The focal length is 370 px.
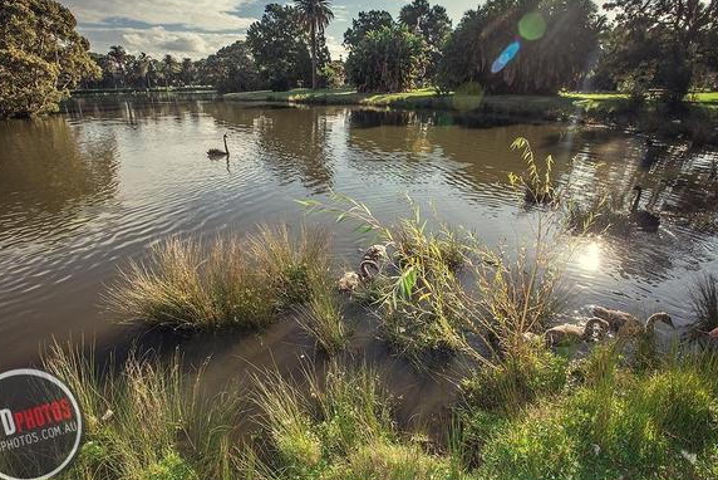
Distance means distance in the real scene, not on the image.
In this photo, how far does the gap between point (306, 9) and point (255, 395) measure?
73.9m

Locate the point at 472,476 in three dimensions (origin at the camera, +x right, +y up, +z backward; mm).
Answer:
(988, -2073, -3268)

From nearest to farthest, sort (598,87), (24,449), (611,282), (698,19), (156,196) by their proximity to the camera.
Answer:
(24,449) → (611,282) → (156,196) → (698,19) → (598,87)

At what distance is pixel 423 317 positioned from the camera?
645 cm

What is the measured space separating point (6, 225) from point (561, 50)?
48239 millimetres

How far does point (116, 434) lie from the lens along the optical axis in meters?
3.56

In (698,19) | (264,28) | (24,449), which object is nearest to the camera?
(24,449)

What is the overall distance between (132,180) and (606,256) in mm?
17183

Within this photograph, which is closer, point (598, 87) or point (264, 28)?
point (598, 87)

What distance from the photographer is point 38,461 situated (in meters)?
3.43

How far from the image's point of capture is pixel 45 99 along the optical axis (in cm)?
3704

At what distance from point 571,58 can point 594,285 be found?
42983mm

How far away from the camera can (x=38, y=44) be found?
37270 mm

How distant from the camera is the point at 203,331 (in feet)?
19.6

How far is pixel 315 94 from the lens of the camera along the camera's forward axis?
57.5m

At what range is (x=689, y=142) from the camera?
76.5 ft

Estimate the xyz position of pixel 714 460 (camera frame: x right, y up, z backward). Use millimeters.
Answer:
(3079, -1910, -3310)

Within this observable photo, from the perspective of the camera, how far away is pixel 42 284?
741 cm

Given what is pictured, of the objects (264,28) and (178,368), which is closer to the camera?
(178,368)

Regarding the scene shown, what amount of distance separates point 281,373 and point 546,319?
445 cm

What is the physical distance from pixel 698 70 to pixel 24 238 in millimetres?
43065

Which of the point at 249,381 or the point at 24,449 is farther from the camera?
the point at 249,381

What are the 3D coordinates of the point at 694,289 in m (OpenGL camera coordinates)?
(6.82, -1.01, -7.75)
